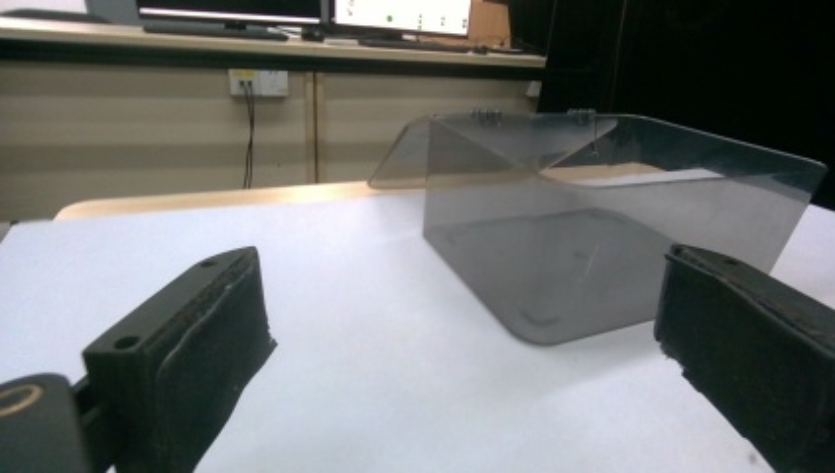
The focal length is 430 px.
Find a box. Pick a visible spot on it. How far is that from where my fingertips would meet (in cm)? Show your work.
Where the fingertips would meet: at (457, 261), depth ≈ 11.2 cm
Box: at (601, 227), depth ≈ 20.8 cm
Ahead = object depth − fingertip depth = 20.8 − 11.2 = 9.6 cm
Right of the fingertips ≈ 8.0 cm
Down from the fingertips ≈ -1.1 cm
Distance = √(ahead² + right² + down²) = √(9.6² + 8.0² + (-1.1)²) = 12.5 cm
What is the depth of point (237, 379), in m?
0.080
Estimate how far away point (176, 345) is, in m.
0.063
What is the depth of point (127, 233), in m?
0.312
